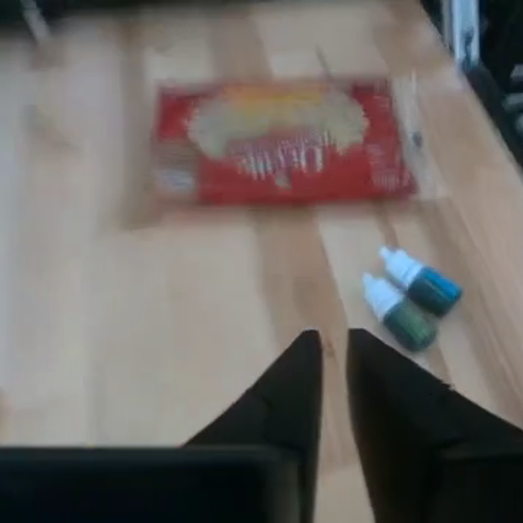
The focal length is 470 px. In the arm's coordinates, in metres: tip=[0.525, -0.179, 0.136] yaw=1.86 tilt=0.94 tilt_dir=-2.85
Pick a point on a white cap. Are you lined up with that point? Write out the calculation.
White cap: at (403, 268)
Where the gripper would land if it went straight down: (318, 463)
Error right in the picture ~ 0.049 m
Error up in the picture ~ 0.100 m
Picture right, in the arm's axes = (cos(yaw), sin(yaw)) = (cos(1.86), sin(1.86)) = (-0.285, 0.958)
Picture up, in the arm's axes = (-sin(yaw), cos(yaw)) = (-0.958, -0.285)
Move = error right * picture right + error up * picture up = 0.049 * (-0.285, 0.958) + 0.100 * (-0.958, -0.285) = (-0.110, 0.018) m
Goal = tip + move = (0.525, -0.179) + (-0.110, 0.018) = (0.415, -0.161) m
Length of the move = sqrt((-0.110)**2 + 0.018**2) = 0.111 m
Lined up (within 0.02 m)? 0.111 >= 0.02, so no
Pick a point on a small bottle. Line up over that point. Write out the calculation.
Small bottle: at (403, 318)
Where the gripper would land if it went straight down: (318, 463)
Error right in the picture ~ 0.044 m
Error up in the picture ~ 0.068 m
Picture right, in the arm's axes = (cos(yaw), sin(yaw)) = (cos(1.86), sin(1.86)) = (-0.285, 0.958)
Picture up, in the arm's axes = (-sin(yaw), cos(yaw)) = (-0.958, -0.285)
Move = error right * picture right + error up * picture up = 0.044 * (-0.285, 0.958) + 0.068 * (-0.958, -0.285) = (-0.078, 0.023) m
Goal = tip + move = (0.525, -0.179) + (-0.078, 0.023) = (0.447, -0.156) m
Length of the move = sqrt((-0.078)**2 + 0.023**2) = 0.081 m
Lined up to begin with (within 0.02 m)? 0.081 >= 0.02, so no
